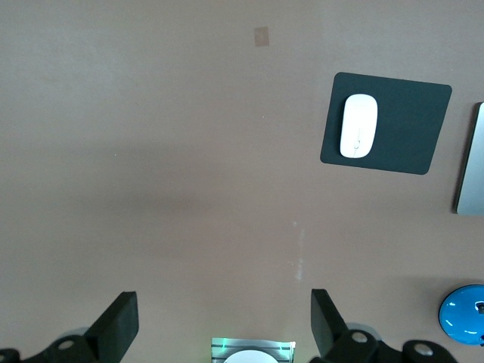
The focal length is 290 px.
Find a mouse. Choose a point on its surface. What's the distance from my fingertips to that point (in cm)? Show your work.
Where the fingertips would meet: at (226, 295), depth ≈ 16.4 cm
Mouse: at (360, 113), depth ≈ 50.6 cm
Forward = object depth - fingertip depth = 50.6 - 16.4 = 34.2 cm
Right of the fingertips ≈ 21.1 cm
Down from the fingertips ≈ -18.5 cm
Straight-line distance = √(forward² + right² + down²) = √(34.2² + 21.1² + (-18.5)²) = 44.2 cm
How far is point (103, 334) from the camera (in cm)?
11.5
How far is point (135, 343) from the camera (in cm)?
69.4
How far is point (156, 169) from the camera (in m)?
0.571
